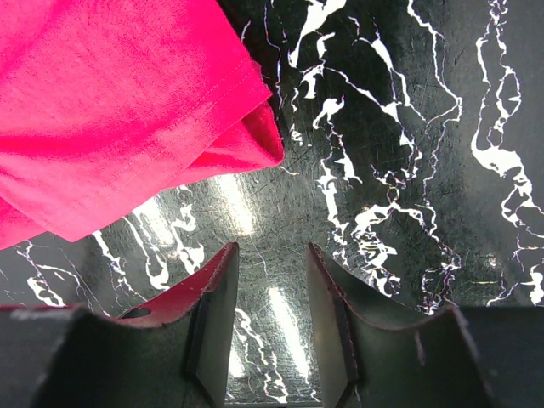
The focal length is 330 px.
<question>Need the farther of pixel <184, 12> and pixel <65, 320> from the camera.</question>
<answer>pixel <184, 12></answer>
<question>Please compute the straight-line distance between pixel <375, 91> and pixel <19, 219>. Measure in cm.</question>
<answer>27.4 cm</answer>
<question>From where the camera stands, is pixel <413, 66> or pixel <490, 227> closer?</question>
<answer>pixel <413, 66></answer>
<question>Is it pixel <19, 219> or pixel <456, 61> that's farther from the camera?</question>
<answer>pixel <19, 219></answer>
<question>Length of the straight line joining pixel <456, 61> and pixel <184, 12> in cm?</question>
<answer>14.4 cm</answer>
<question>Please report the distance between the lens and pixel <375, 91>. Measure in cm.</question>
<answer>18.6 cm</answer>
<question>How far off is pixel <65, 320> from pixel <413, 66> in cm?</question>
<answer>19.3 cm</answer>
